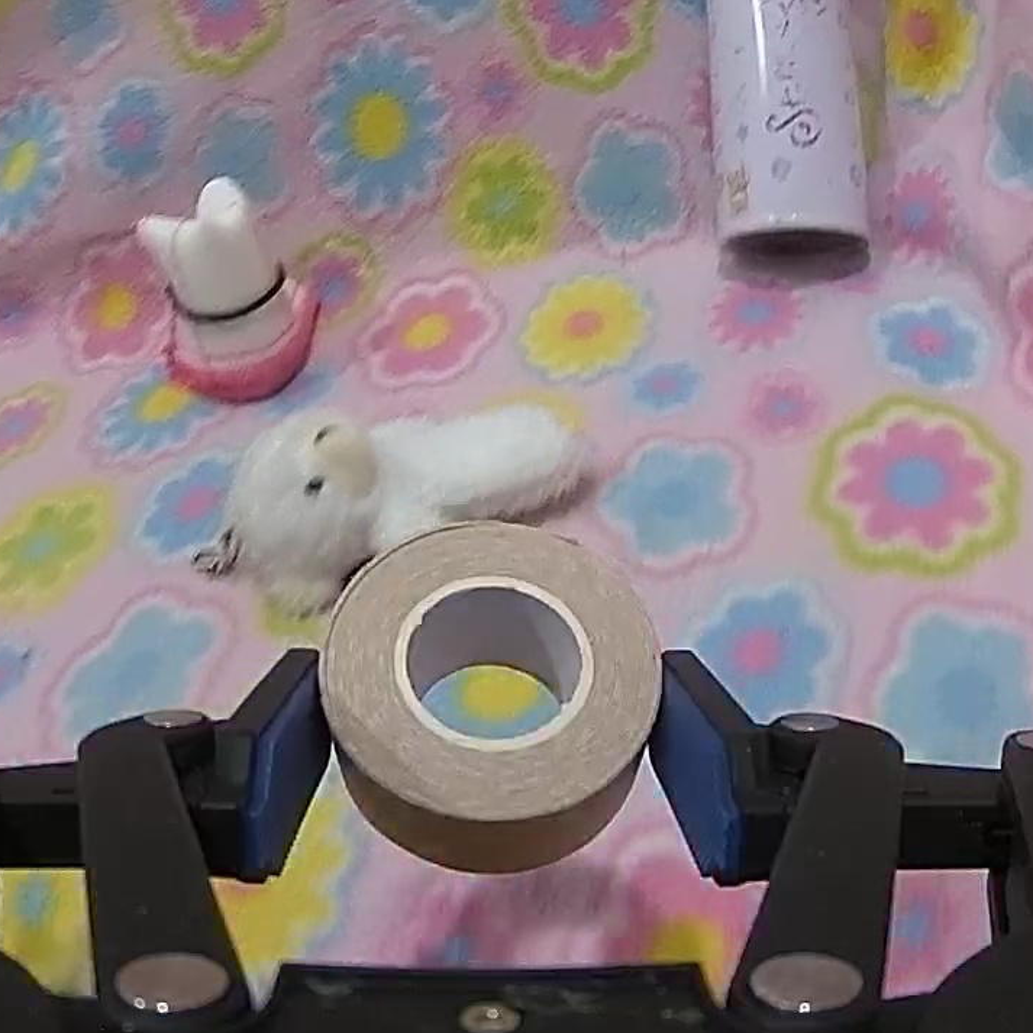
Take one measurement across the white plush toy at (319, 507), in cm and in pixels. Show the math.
Physical size ≈ 12.8 cm
Endpoints: (197, 563), (543, 407)
Size in the image = sqrt((543 - 197)^2 + (563 - 407)^2) = 380 px
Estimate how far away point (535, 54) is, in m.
0.454
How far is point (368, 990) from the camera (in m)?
0.057
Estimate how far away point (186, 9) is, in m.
0.468
